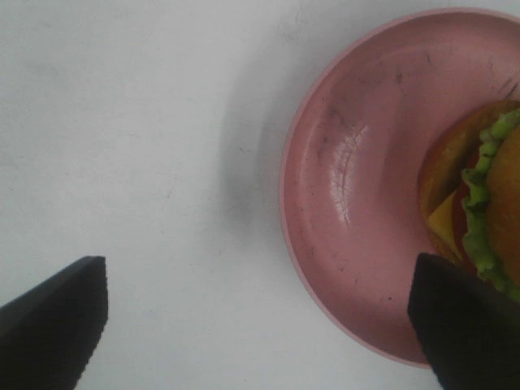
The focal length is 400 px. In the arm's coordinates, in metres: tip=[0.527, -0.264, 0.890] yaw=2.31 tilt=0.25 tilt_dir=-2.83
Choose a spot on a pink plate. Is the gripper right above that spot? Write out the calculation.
Pink plate: at (349, 162)
Going straight down, the gripper lands at: (232, 199)
Error right in the picture ≈ 0.075 m
Error up in the picture ≈ 0.024 m
Picture right, in the arm's axes = (cos(yaw), sin(yaw)) = (cos(2.31), sin(2.31)) = (-0.674, 0.739)
Picture up, in the arm's axes = (-sin(yaw), cos(yaw)) = (-0.739, -0.674)
Move = error right × picture right + error up × picture up = 0.075 × (-0.674, 0.739) + 0.024 × (-0.739, -0.674) = (-0.068, 0.039) m
New position = tip + move = (0.527, -0.264) + (-0.068, 0.039) = (0.459, -0.225) m
Distance to move = √((-0.068)² + 0.039²) = 0.078 m
Lined up (within 0.02 m)? 0.078 ≥ 0.02, so no
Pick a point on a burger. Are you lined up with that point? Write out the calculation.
Burger: at (481, 204)
Going straight down, the gripper lands at: (232, 199)
Error right in the picture ≈ 0.119 m
Error up in the picture ≈ 0.009 m
Picture right, in the arm's axes = (cos(yaw), sin(yaw)) = (cos(2.31), sin(2.31)) = (-0.674, 0.739)
Picture up, in the arm's axes = (-sin(yaw), cos(yaw)) = (-0.739, -0.674)
Move = error right × picture right + error up × picture up = 0.119 × (-0.674, 0.739) + 0.009 × (-0.739, -0.674) = (-0.087, 0.082) m
New position = tip + move = (0.527, -0.264) + (-0.087, 0.082) = (0.440, -0.182) m
Distance to move = √((-0.087)² + 0.082²) = 0.120 m
Lined up (within 0.02 m)? 0.120 ≥ 0.02, so no
